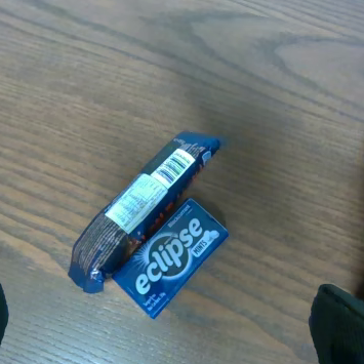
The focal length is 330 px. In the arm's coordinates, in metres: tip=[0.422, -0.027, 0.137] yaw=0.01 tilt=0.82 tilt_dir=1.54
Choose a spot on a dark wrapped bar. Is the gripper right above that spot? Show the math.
Dark wrapped bar: pixel (139, 208)
Where the gripper would land: (147, 308)
Gap right in the picture ≈ -0.006 m
Gap up in the picture ≈ 0.064 m
Picture right, in the arm's axes = (cos(yaw), sin(yaw)) = (cos(0.01), sin(0.01)) = (1.000, 0.010)
Picture up, in the arm's axes = (-sin(yaw), cos(yaw)) = (-0.010, 1.000)
Move = gap right × picture right + gap up × picture up = -0.006 × (1.000, 0.010) + 0.064 × (-0.010, 1.000) = (-0.007, 0.064) m
Target = tip + move = (0.422, -0.027) + (-0.007, 0.064) = (0.415, 0.037) m
Distance to move = √((-0.007)² + 0.064²) = 0.064 m
Lined up (within 0.02 m)? 0.064 ≥ 0.02, so no
